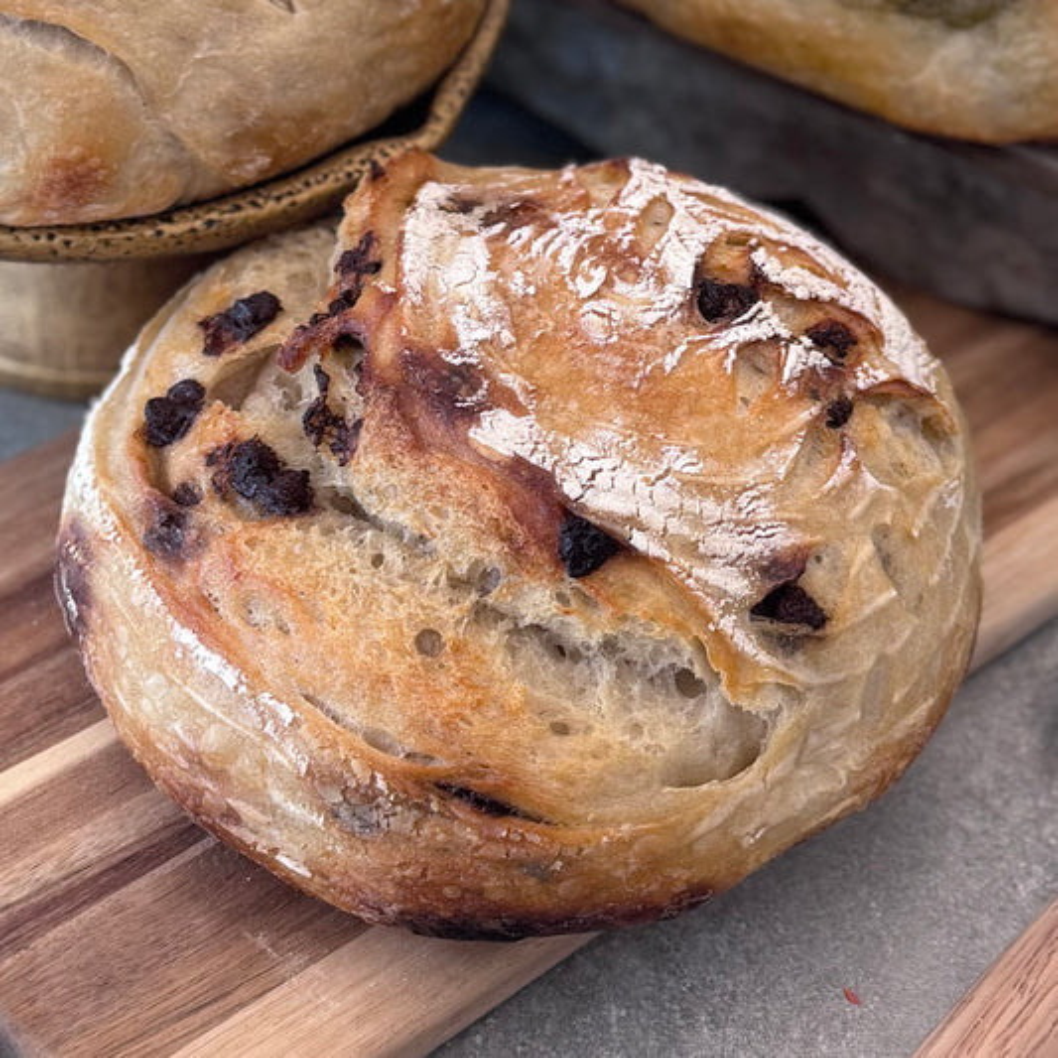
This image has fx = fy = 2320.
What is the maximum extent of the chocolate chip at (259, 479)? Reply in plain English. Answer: I'd guess 2.4 centimetres.
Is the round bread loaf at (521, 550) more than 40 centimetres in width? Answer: no
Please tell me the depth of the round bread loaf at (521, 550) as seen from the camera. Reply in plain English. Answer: 47.0 centimetres or so.
